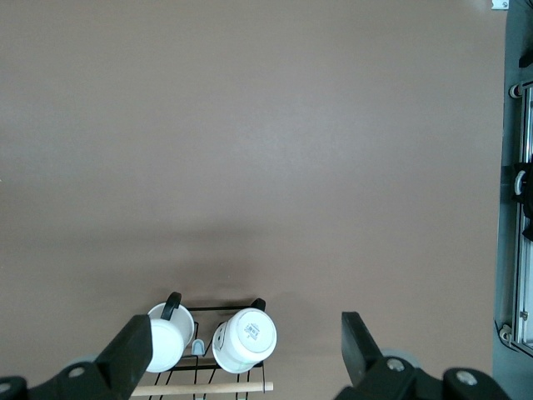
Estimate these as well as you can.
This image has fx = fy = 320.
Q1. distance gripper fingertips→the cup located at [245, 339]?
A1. About 15.9in.

